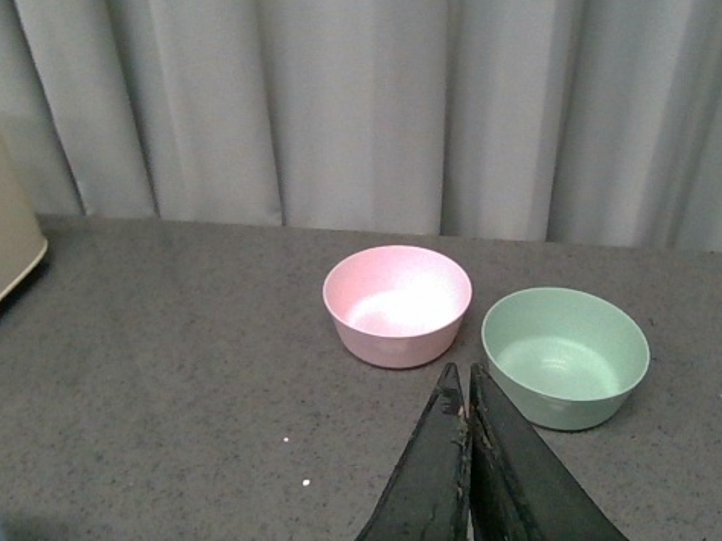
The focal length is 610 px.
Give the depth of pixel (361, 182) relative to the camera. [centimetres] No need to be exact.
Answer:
62 centimetres
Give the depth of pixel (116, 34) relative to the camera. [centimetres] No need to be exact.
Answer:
58 centimetres
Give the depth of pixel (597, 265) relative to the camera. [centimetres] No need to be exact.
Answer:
59 centimetres
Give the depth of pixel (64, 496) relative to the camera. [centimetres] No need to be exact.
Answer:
40 centimetres
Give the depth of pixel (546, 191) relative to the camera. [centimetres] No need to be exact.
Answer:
60 centimetres
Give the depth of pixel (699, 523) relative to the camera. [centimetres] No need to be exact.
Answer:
36 centimetres
